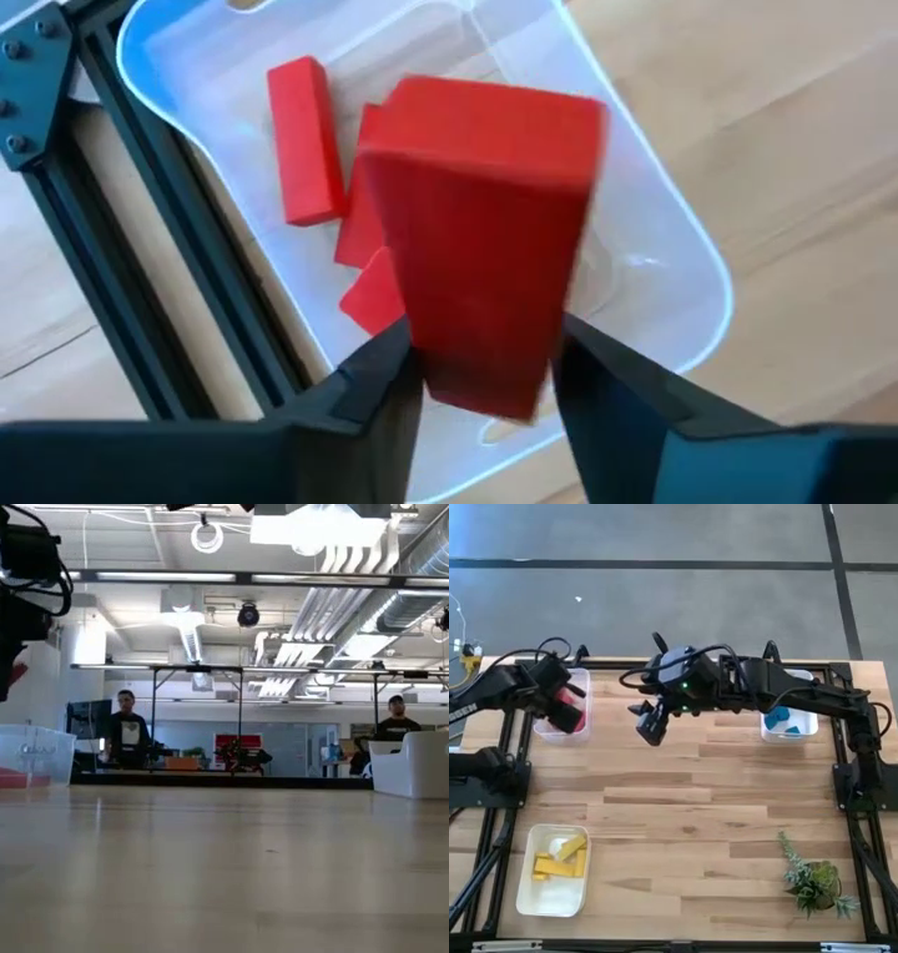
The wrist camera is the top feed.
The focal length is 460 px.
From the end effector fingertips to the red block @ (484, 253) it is 5.0 cm.
